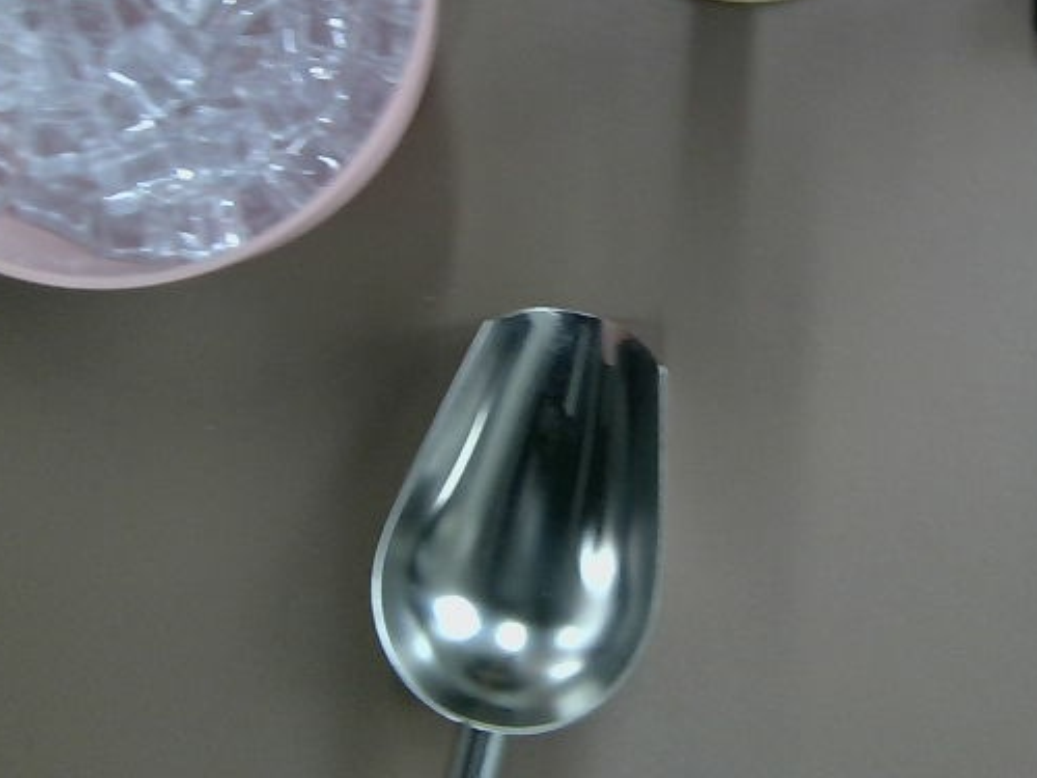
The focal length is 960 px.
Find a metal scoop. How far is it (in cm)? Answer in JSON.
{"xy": [517, 550], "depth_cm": 32.7}
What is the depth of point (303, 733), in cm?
37.8
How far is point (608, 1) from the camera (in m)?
0.395
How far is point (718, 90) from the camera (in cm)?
38.9
